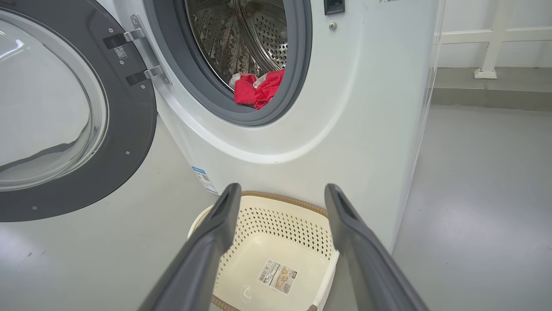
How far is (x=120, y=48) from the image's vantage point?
0.408 metres

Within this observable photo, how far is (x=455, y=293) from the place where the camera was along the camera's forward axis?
15.20 inches

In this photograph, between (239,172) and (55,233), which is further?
(55,233)

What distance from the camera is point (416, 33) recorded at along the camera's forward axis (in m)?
0.187

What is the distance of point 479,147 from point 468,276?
1.524 ft

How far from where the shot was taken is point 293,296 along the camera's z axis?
0.450m

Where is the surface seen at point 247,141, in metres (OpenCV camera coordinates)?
(-0.060, -0.069, 0.467)

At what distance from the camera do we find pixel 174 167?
1.011 m

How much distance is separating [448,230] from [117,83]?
0.790 metres

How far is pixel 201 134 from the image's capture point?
52.6 centimetres

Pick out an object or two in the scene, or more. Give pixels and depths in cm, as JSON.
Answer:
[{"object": "white post", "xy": [489, 65], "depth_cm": 81.1}, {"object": "door", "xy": [65, 125], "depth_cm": 39.1}]

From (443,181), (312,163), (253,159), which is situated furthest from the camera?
(443,181)

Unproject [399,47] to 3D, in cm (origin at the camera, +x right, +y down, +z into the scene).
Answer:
(12.2, -12.2, 20.1)

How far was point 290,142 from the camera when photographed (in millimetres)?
395

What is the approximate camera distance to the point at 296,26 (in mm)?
257

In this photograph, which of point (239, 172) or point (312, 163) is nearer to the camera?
point (312, 163)

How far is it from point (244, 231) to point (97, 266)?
0.494 m

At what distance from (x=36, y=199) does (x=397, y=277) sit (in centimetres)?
61.7
